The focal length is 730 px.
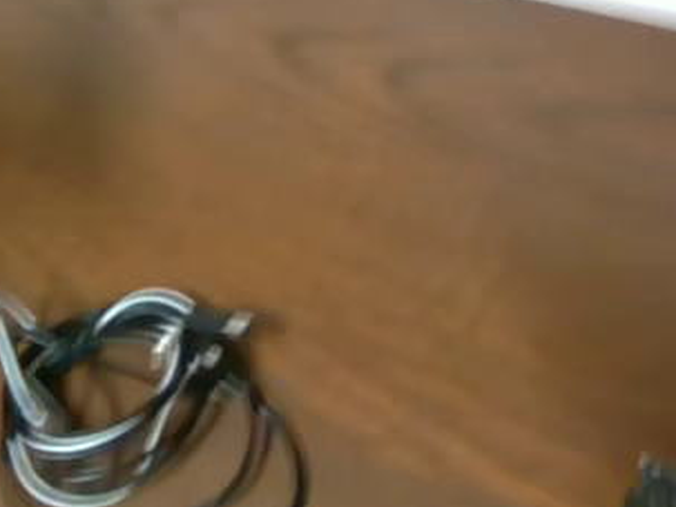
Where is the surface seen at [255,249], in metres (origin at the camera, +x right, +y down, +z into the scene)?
(-0.053, -0.003, 0.453)

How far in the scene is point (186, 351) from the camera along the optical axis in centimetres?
38.8

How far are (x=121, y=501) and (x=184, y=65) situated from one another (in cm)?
32.4

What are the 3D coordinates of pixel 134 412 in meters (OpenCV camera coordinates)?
(-0.106, 0.082, 0.363)

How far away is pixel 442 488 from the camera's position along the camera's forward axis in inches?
14.43

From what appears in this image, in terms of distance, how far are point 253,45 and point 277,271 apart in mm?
200

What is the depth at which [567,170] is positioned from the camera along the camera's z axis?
1.511 ft

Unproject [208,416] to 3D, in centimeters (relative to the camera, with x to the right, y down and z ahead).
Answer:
(-7.3, 9.1, 39.7)

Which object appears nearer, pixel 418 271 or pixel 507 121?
pixel 418 271

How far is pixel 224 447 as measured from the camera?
15.22 inches

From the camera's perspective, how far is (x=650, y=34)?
511 mm

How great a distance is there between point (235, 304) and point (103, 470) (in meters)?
0.121

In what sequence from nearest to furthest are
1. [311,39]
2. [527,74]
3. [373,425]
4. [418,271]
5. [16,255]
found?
[373,425], [418,271], [16,255], [527,74], [311,39]

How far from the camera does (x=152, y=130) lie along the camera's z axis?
514mm

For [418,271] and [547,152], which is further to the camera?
[547,152]

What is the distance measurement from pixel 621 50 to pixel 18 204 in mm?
422

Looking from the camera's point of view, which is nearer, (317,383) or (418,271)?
(317,383)

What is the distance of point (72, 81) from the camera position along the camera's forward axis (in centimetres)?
55.0

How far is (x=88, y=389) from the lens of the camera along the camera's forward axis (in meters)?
0.411

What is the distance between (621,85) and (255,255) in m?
0.258

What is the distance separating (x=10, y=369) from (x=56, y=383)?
4.9cm

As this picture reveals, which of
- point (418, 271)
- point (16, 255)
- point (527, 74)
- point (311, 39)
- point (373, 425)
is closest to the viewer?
point (373, 425)

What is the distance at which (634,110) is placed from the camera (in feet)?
1.574
